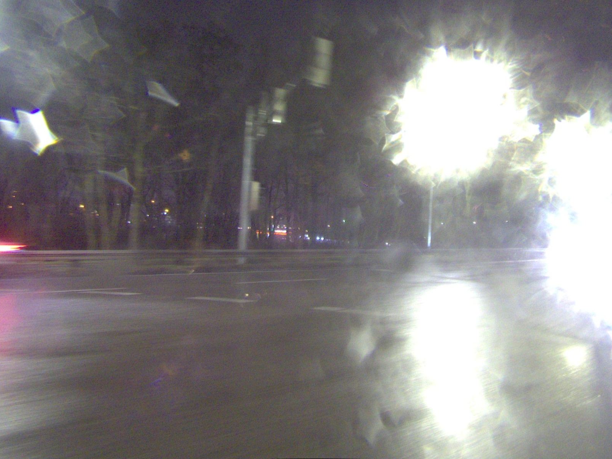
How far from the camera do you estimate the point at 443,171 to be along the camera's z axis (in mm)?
31190

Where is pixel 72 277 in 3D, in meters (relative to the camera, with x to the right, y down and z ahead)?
(-7.54, 1.48, 12.45)

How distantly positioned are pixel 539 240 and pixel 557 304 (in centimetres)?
122

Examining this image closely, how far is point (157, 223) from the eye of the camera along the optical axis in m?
27.8

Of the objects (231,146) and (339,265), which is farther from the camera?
(231,146)

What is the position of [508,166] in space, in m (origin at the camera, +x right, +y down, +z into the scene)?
(15.04, -4.50, 27.48)

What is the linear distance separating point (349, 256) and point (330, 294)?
9608 mm

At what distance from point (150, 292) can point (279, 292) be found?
298 centimetres

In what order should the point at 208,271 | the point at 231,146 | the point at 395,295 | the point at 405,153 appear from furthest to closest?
the point at 405,153 > the point at 231,146 > the point at 208,271 > the point at 395,295

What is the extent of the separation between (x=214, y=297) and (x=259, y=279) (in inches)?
127

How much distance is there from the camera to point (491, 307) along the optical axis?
7473mm

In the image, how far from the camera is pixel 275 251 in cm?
1623

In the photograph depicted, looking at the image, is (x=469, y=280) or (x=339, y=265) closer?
(x=469, y=280)

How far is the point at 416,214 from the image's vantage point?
25.7 meters

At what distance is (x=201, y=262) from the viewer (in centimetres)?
1435

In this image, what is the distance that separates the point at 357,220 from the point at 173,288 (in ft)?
50.6

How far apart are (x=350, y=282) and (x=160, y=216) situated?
20341 mm

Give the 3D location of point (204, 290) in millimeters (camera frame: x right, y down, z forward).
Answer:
(-2386, 1389, 8959)

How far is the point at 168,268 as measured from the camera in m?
13.7

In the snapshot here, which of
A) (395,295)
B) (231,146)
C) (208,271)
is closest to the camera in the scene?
(395,295)

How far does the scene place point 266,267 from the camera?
49.7 ft

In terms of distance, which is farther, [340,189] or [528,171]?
[528,171]

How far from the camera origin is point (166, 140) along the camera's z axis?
17.8m
